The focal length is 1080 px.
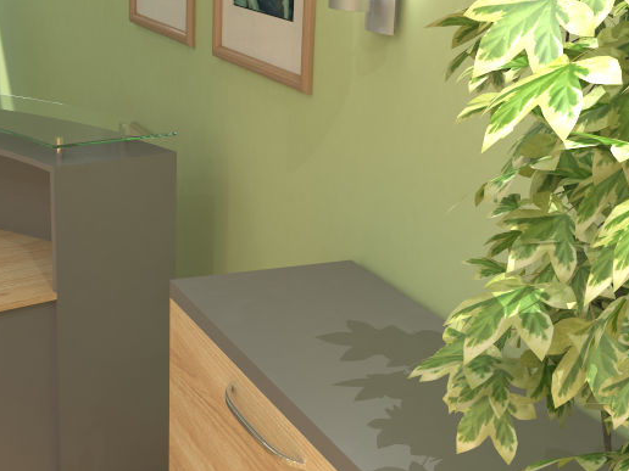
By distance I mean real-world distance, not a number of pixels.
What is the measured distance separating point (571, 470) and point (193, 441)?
996mm

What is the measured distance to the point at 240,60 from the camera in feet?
10.5

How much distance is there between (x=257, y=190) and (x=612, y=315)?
7.41ft

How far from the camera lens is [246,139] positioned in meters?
3.27

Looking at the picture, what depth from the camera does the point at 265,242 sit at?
3.21 meters

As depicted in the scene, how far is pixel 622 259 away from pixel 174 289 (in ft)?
5.42

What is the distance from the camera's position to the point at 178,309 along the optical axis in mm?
2431

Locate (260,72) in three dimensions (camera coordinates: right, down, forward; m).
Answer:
(-0.15, -0.46, 3.07)

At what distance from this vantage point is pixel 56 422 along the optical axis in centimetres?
324

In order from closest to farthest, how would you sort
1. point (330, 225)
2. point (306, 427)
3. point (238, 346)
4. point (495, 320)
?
1. point (495, 320)
2. point (306, 427)
3. point (238, 346)
4. point (330, 225)

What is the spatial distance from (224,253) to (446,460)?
6.26 feet

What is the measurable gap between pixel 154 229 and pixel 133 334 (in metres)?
0.33

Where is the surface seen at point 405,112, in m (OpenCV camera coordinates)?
(0.20, -0.27, 2.40)

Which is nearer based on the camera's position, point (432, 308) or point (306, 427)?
point (306, 427)

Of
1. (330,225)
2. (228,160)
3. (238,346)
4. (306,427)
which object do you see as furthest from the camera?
(228,160)

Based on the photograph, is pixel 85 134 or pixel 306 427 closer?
pixel 306 427

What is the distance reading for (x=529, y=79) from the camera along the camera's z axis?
99cm

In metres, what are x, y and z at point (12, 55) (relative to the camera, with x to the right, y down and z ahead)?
(-1.77, -1.06, 6.48)

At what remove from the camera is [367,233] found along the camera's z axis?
8.57 ft

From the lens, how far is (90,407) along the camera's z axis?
10.8ft

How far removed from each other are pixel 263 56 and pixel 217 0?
14.2 inches

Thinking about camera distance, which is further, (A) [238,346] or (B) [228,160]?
(B) [228,160]

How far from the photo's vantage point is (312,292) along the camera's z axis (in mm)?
2425
